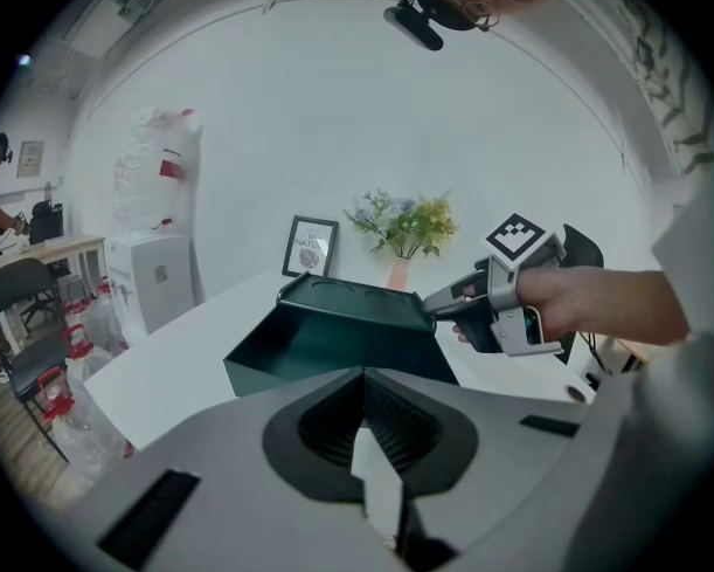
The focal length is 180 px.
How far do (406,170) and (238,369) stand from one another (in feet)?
2.110

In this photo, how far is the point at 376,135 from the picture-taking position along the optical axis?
0.469 meters

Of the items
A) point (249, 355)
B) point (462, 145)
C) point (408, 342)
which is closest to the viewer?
point (249, 355)

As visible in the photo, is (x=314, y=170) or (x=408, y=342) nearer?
(x=408, y=342)

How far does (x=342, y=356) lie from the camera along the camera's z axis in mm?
265

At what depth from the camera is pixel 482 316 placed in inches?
8.08

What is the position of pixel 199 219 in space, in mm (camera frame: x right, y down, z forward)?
(-655, -273, 563)

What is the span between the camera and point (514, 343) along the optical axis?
141 millimetres

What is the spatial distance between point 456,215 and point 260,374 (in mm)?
675

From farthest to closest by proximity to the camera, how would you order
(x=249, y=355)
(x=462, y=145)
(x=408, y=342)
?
1. (x=462, y=145)
2. (x=408, y=342)
3. (x=249, y=355)

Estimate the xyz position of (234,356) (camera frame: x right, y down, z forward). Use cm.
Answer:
(-12.2, 7.0, 14.9)

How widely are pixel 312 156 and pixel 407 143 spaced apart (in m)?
0.317

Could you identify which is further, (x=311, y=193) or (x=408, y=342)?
(x=311, y=193)

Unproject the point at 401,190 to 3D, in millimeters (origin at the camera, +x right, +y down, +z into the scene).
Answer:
(145, -314, 524)

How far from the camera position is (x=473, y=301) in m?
0.193

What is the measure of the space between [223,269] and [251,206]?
0.286 m

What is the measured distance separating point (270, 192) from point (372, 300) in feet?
1.727

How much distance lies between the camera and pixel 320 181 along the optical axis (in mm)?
524

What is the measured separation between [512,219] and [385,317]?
0.722 ft

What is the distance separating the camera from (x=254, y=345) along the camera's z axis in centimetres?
18.6

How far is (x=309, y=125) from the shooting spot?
1.513 feet

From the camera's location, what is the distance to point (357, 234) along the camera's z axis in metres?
0.574

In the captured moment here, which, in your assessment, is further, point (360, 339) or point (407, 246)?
point (407, 246)
